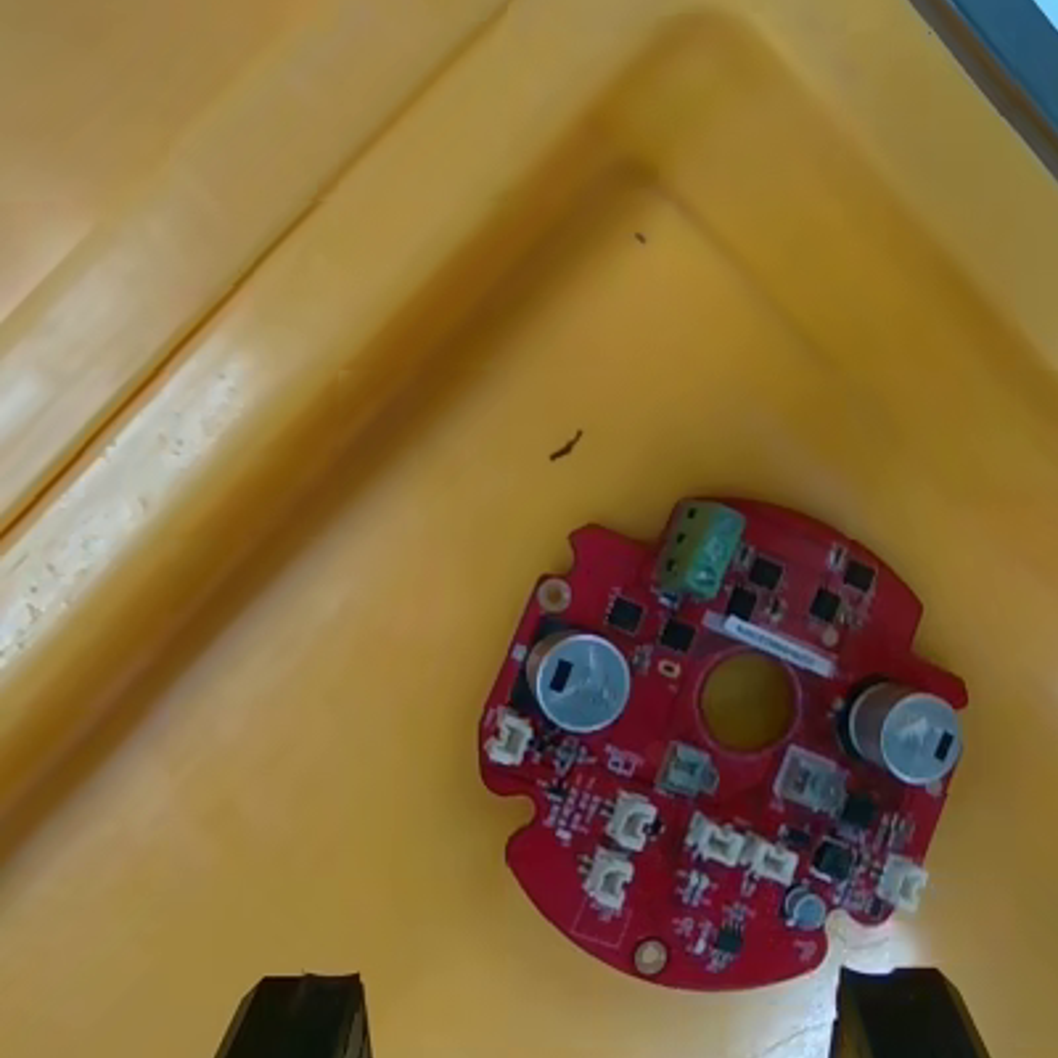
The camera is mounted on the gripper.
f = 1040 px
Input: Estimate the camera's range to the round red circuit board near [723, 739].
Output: roughly 20 cm
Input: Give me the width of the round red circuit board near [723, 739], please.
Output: roughly 9 cm
